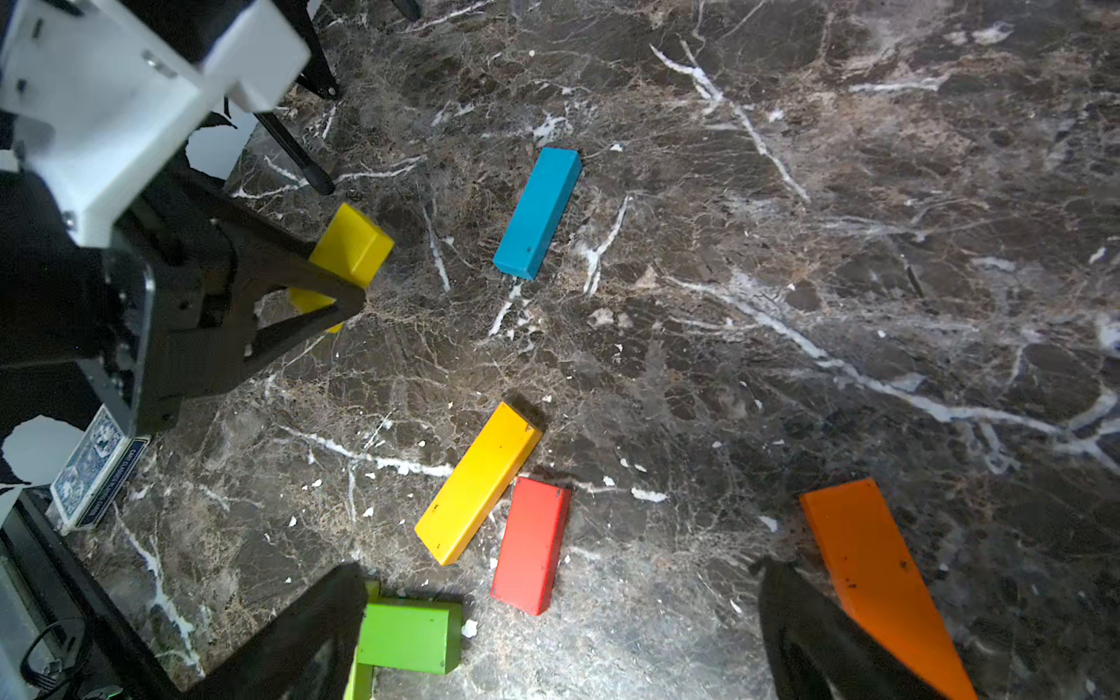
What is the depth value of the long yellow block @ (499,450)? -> 23.2 cm.
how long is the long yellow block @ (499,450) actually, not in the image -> 9.0 cm.
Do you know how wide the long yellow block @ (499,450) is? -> 3.2 cm.
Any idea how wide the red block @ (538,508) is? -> 3.2 cm.
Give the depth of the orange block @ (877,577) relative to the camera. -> 16.1 cm.
